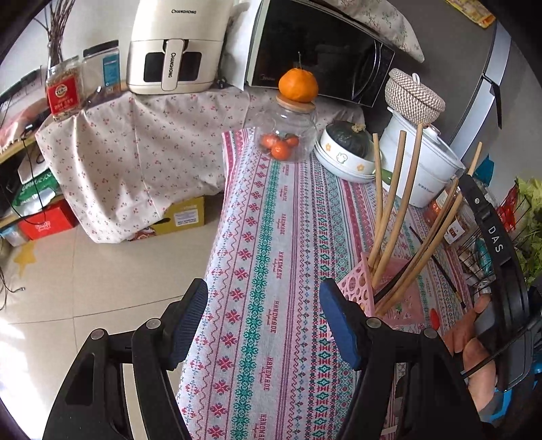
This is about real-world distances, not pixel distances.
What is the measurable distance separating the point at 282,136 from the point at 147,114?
1.056ft

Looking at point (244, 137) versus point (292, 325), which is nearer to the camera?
point (292, 325)

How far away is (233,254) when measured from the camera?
0.276m

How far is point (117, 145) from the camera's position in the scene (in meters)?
0.382

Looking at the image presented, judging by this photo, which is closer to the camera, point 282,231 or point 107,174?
point 282,231

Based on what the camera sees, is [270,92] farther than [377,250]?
Yes

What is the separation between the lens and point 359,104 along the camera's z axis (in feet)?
1.796

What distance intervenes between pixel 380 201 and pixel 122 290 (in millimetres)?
640

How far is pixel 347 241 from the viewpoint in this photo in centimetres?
33.4

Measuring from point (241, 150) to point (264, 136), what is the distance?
0.118m

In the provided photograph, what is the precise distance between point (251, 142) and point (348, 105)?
41.0 centimetres

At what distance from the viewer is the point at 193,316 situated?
3.49 inches

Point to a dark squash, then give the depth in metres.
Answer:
(347,145), 0.387 metres

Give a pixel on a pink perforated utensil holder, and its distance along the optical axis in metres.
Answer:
(359, 288), 0.188 metres

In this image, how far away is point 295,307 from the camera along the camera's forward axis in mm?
248

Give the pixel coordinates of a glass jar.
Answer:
[288, 135]

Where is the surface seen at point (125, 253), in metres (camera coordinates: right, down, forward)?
(-0.439, 0.079, 0.549)

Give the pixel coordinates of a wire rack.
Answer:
(479,255)

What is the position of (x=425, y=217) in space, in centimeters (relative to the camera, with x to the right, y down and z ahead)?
(43.4, -2.9, 43.8)

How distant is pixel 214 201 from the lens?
73.9 cm

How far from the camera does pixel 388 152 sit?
422 millimetres
